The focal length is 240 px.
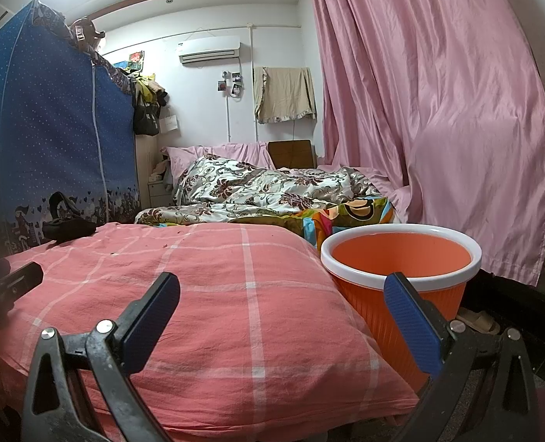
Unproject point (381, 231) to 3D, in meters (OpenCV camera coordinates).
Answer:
(0.233, 0.025, 0.475)

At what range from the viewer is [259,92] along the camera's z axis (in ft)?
8.488

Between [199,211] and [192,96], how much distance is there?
2.257 metres

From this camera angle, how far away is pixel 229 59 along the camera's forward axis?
2558 mm

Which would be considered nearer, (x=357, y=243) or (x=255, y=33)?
(x=357, y=243)

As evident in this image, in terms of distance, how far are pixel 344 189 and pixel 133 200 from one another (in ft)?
5.337

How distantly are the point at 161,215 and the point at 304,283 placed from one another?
0.887m

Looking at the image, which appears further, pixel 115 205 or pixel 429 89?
pixel 115 205

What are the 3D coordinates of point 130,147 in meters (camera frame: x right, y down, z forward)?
(-1.282, -0.644, 1.794)

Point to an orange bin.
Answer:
(400, 267)

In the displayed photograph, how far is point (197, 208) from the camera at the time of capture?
1.161 m

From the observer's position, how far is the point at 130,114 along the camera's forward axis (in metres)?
1.731

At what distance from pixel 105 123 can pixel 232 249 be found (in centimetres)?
164.8

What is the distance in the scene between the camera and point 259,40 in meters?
2.546

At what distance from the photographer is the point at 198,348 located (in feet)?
0.563

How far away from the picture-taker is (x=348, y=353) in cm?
17.9

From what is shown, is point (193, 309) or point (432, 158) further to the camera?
point (432, 158)

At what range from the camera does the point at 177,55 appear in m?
2.311
